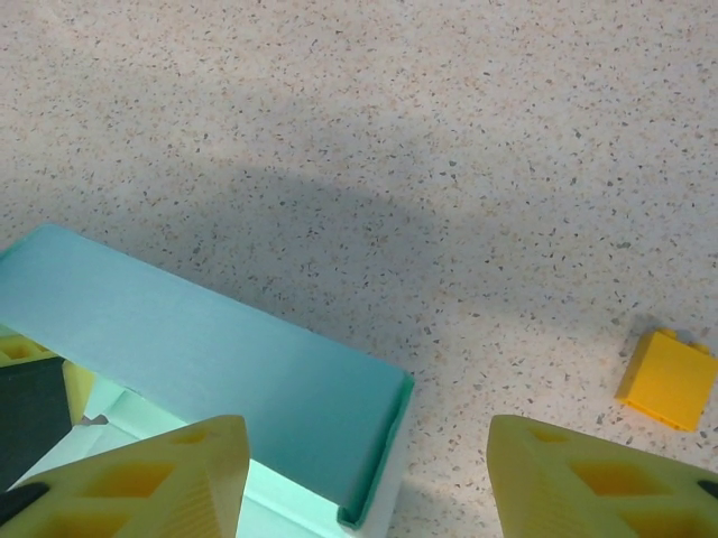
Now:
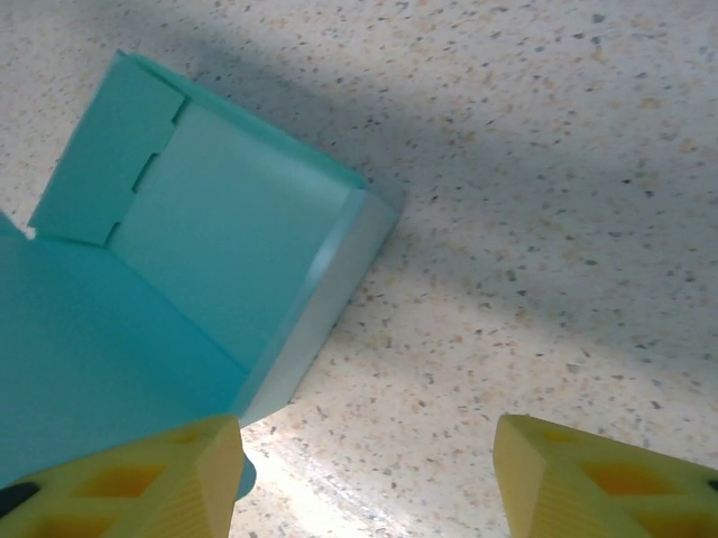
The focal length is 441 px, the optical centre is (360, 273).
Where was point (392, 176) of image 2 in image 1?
[332, 270]
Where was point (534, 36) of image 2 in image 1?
[416, 173]
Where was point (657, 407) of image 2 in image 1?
[531, 402]
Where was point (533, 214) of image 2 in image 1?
[434, 288]
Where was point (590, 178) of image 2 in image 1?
[465, 261]
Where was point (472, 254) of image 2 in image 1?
[399, 320]
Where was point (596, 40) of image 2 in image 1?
[453, 176]
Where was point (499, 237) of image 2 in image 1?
[415, 305]
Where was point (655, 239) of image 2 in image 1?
[510, 295]
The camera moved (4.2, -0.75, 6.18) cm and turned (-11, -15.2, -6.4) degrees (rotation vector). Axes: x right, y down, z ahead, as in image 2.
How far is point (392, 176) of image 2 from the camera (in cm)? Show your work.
Same point in image 1: (332, 270)
Lens distortion: small
Corrected for the turn = (332, 270) rotated by (11, 15.2, 6.4) degrees = (456, 186)
Shift in x = 456 − 392 = 64 px
Pixels from centre = 456 − 360 = 96 px
Depth = (focal length × move right − pixels from centre × move ahead) / shift = (441 × 4.2 − 96 × 6.18) / 64 = (1852.2 − 593.28) / 64 = 1258.92 / 64 = 19.7 cm
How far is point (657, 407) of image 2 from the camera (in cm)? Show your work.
Same point in image 1: (531, 402)
Lens distortion: small
Corrected for the turn = (531, 402) rotated by (11, 15.2, 6.4) degrees = (660, 353)
Shift in y = 353 − 407 = -54 px
Pixels from centre = 353 − 273 = 80 px
Depth = (focal length × move down − pixels from centre × move ahead) / shift = (441 × (-0.75) − 80 × 6.18) / (-54) = (-330.75 − 494.4) / (-54) = -825.15 / (-54) = 15.3 cm
